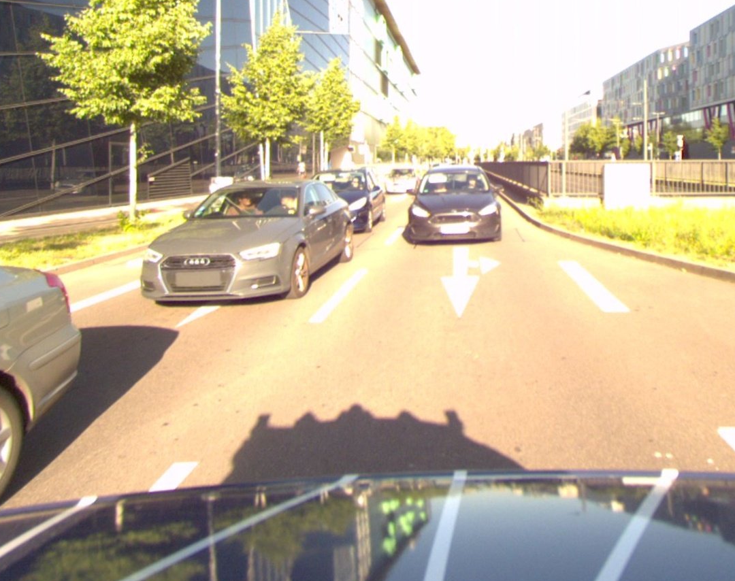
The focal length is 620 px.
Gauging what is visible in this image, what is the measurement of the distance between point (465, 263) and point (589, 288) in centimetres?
279

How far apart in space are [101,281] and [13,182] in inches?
352

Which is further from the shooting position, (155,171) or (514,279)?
(155,171)

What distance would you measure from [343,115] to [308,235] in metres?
26.7

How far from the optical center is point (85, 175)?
20477 mm

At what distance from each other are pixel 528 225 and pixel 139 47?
9.59m

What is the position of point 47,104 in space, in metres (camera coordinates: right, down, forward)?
(-8.84, -5.33, 18.37)

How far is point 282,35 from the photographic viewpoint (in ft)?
76.2

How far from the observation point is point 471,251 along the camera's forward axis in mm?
11435

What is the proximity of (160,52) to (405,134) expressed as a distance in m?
53.8

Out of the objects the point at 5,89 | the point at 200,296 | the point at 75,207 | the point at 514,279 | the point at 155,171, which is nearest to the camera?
the point at 200,296

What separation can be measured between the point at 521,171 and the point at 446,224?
46.7 feet

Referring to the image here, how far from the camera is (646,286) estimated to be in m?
7.79

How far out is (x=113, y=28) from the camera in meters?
13.3

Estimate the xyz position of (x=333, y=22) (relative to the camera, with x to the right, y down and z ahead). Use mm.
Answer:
(-2856, -23612, 52585)

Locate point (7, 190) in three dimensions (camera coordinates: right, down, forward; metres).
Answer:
(-9.09, -2.74, 17.46)

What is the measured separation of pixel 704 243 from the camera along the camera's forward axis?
9349 mm

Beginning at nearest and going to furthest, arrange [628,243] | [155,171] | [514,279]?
[514,279] → [628,243] → [155,171]

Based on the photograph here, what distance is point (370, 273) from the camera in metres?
9.86

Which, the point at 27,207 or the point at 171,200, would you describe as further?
the point at 171,200

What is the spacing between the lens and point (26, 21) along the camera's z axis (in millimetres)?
17172

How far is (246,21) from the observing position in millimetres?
32763

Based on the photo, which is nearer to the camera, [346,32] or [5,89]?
[5,89]
